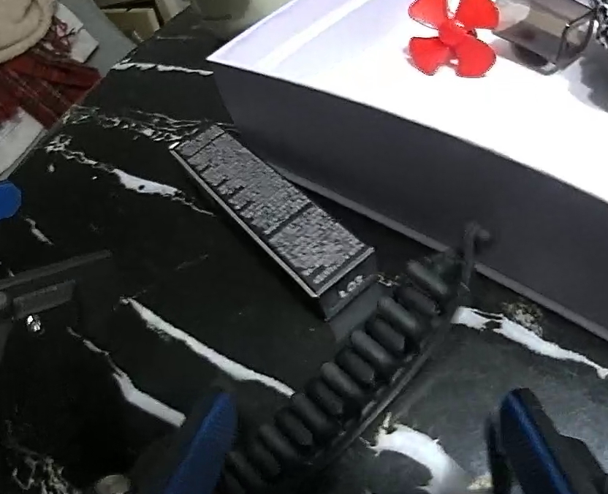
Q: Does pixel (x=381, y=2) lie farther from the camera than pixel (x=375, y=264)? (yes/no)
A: yes
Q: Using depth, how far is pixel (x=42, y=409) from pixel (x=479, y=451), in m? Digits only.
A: 0.180
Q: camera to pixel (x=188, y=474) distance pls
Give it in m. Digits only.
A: 0.081
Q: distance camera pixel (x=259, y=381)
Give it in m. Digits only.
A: 0.152
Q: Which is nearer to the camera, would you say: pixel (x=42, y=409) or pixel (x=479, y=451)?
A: pixel (x=479, y=451)
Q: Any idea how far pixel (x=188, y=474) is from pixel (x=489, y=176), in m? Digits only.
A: 0.106
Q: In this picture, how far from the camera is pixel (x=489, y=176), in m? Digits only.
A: 0.116
